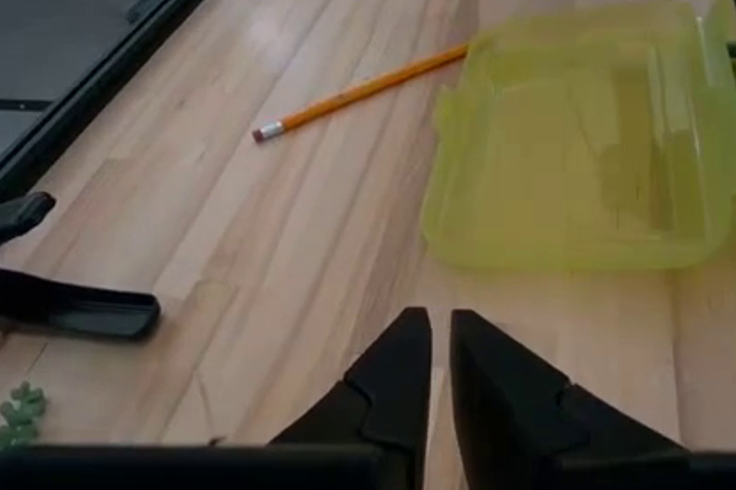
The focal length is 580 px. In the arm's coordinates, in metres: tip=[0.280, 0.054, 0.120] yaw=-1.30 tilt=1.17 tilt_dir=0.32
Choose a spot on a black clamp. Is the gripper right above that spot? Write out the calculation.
Black clamp: pixel (2, 279)
Spot straight below the gripper: below the image
Offset right in the image ≈ -0.229 m
Offset up in the image ≈ 0.135 m
Image right, in the arm's axes = (cos(yaw), sin(yaw)) = (cos(-1.30), sin(-1.30)) = (0.267, -0.964)
Image up, in the arm's axes = (-sin(yaw), cos(yaw)) = (0.964, 0.267)
Move = offset right · image right + offset up · image up = -0.229 · (0.267, -0.964) + 0.135 · (0.964, 0.267) = (0.069, 0.257) m
New position = tip + move = (0.280, 0.054) + (0.069, 0.257) = (0.349, 0.311) m
Length of the move = √(0.069² + 0.257²) = 0.266 m
Lined up (within 0.02 m)? 0.266 ≥ 0.02, so no
